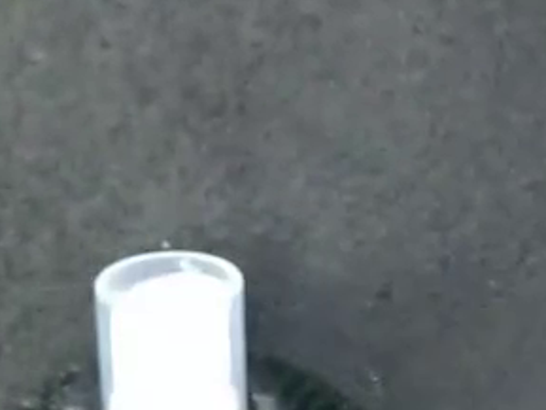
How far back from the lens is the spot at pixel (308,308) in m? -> 0.127 m.
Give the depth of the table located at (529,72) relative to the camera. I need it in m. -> 0.122 m.
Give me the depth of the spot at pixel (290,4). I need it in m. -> 0.113 m.
